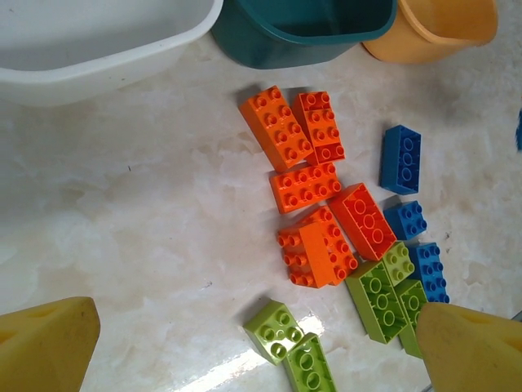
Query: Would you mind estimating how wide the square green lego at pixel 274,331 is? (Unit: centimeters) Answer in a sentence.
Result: The real width of the square green lego at pixel 274,331 is roughly 3.3 centimeters.
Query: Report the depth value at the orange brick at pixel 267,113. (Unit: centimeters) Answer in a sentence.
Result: The orange brick at pixel 267,113 lies at roughly 25.7 centimeters from the camera.
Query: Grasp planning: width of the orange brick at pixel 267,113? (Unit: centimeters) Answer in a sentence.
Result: A gripper closing on the orange brick at pixel 267,113 needs an opening of about 3.6 centimeters.
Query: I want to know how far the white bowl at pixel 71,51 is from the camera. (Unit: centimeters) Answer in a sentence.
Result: From the viewpoint of this photo, the white bowl at pixel 71,51 is 21.5 centimeters away.
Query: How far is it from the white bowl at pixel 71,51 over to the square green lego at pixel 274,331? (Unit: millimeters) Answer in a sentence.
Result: Going straight from the white bowl at pixel 71,51 to the square green lego at pixel 274,331 covers 239 millimeters.
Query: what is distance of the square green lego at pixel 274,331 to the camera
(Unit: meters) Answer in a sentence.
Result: The distance between the lens and the square green lego at pixel 274,331 is 0.228 meters.
